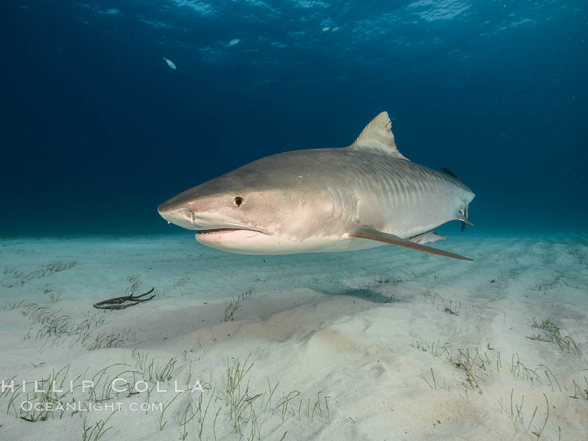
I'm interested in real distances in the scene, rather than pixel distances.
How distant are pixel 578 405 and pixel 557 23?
163 feet

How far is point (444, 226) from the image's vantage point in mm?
48786

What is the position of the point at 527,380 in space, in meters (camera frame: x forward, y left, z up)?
(2.29, -1.81, -1.24)

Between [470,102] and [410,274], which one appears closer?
[410,274]

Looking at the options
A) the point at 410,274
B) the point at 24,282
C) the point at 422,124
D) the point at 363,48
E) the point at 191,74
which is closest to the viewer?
the point at 24,282

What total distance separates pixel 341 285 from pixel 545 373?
3.47m

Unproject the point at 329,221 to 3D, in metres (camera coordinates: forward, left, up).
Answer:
(3.03, -0.37, -0.01)

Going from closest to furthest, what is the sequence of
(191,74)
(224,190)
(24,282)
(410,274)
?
(224,190), (24,282), (410,274), (191,74)

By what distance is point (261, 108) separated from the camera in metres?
60.4

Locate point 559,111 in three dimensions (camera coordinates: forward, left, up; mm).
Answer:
(80128, -71717, 29662)

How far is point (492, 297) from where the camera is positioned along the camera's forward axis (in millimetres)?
4712

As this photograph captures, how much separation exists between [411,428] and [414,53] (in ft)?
148

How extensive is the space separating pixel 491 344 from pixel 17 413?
3.84 metres

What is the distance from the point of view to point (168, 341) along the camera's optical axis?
312 cm

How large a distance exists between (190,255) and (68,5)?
35.5 meters

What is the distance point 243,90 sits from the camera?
5008 centimetres

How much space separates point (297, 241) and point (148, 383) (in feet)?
5.58

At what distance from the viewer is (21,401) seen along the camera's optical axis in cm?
182

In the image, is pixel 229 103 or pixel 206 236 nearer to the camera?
pixel 206 236

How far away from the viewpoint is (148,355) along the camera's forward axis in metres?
2.60

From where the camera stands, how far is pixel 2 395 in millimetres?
1831

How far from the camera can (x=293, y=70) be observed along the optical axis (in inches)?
1624
